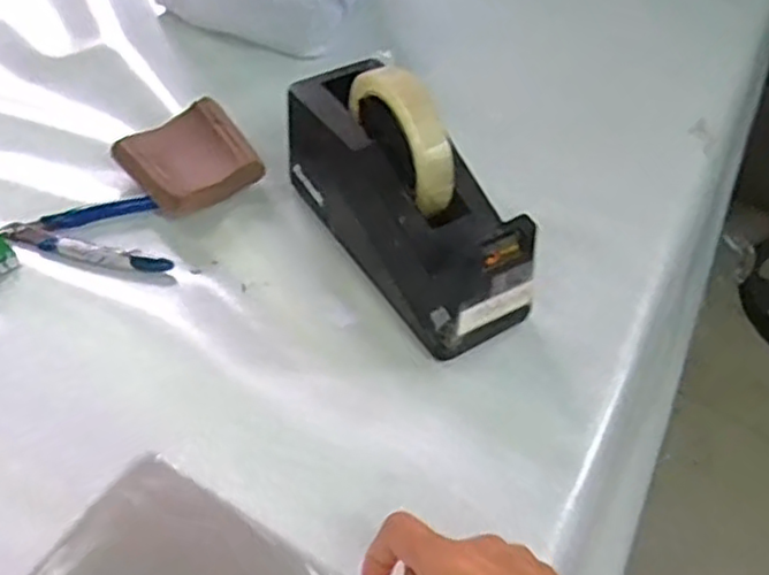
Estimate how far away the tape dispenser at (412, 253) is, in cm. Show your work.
Edges: (309, 76), (515, 326)
Real size ~ 21.1 cm
Size in the image = sqrt((515 - 309)**2 + (326 - 76)**2) = 324 px
Focal length ~ 770 px
Distance from the camera = focal length * real size / size in the image = 770 * 21.1 / 324 = 50.1 cm
